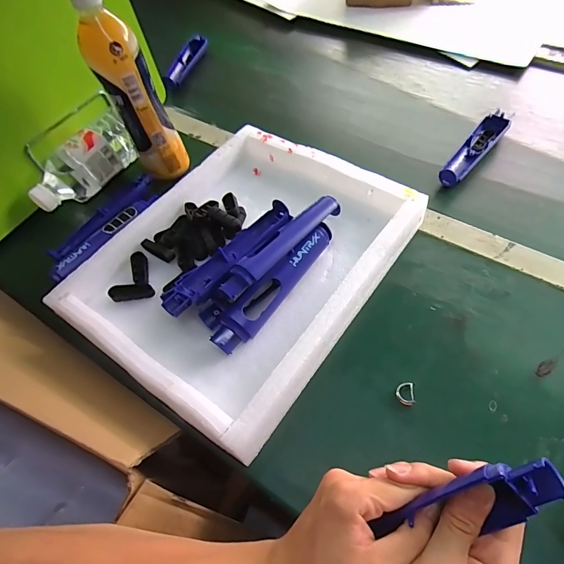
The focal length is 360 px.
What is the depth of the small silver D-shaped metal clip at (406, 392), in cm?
35.6
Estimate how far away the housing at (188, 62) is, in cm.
68.3
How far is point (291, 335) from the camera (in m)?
0.39
